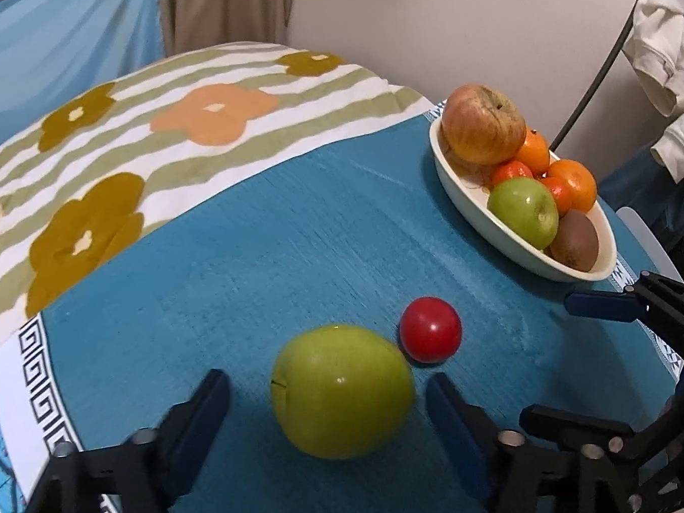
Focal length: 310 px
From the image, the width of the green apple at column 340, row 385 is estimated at 4.9 cm.
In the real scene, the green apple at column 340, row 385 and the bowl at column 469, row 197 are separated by 14.4 cm, point to point.
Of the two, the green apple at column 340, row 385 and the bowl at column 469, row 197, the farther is the bowl.
